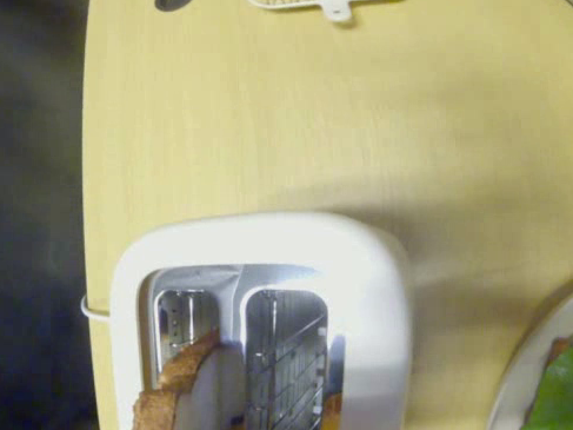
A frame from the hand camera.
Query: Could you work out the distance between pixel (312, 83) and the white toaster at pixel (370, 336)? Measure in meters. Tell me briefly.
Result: The distance is about 0.267m.
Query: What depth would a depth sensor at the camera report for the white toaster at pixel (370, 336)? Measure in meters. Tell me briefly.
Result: It's 0.115m away.
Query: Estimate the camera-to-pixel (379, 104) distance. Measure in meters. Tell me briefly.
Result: It's about 0.299m away.
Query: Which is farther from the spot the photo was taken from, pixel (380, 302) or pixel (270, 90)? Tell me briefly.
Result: My answer is pixel (270, 90).
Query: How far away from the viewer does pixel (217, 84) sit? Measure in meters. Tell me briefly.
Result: Maybe 0.350m.
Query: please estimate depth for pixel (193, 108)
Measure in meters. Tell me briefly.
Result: That's 0.355m.
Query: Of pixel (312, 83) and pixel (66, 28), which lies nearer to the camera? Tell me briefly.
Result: Pixel (312, 83), it seems.
